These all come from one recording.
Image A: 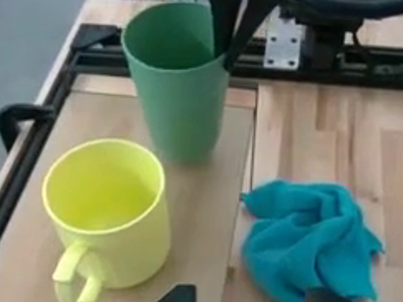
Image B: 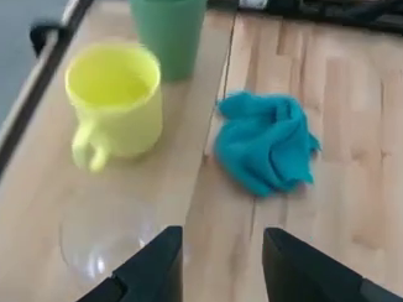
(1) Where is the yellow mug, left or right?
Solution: left
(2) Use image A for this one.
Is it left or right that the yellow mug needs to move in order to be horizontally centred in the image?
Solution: right
